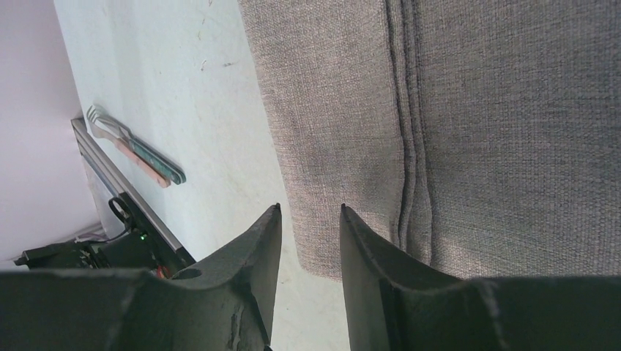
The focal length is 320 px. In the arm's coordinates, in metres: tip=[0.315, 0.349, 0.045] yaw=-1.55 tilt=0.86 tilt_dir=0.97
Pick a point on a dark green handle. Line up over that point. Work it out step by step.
Dark green handle: pixel (162, 166)
Where the gripper would land: (338, 195)
Gap right in the picture ≈ -0.229 m
Gap up in the picture ≈ -0.051 m (measured in the arm's xy plane; from this camera angle, the point appears above the landing spot)
Picture right, in the arm's axes = (cos(yaw), sin(yaw)) = (cos(-1.55), sin(-1.55)) = (0.021, -1.000)
Picture up, in the arm's axes = (-sin(yaw), cos(yaw)) = (1.000, 0.021)
Move = gap right × picture right + gap up × picture up = -0.229 × (0.021, -1.000) + (-0.051) × (1.000, 0.021) = (-0.056, 0.228) m
New position = tip + move = (0.315, 0.349) + (-0.056, 0.228) = (0.259, 0.577) m
Length of the move = √((-0.056)² + 0.228²) = 0.235 m
Lined up before moving (within 0.02 m)? 0.235 ≥ 0.02, so no
